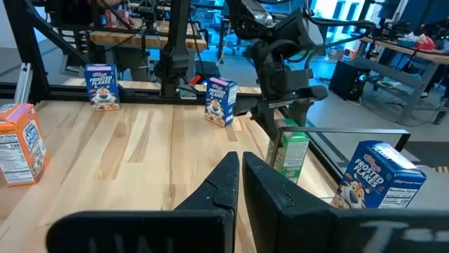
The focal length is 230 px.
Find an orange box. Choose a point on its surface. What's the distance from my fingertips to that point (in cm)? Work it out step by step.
Where the fingertips would meet: pixel (244, 165), depth ≈ 10.9 cm
Orange box: pixel (24, 154), depth ≈ 36.1 cm
Ahead = object depth - fingertip depth = 36.1 - 10.9 = 25.2 cm
Right of the fingertips ≈ -32.4 cm
Down from the fingertips ≈ 2.8 cm
Distance = √(ahead² + right² + down²) = √(25.2² + (-32.4)² + 2.8²) = 41.1 cm
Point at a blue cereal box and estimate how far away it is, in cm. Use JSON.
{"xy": [382, 181], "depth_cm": 28.0}
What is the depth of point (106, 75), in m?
0.593
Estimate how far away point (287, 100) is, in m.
0.418
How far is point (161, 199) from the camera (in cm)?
40.0
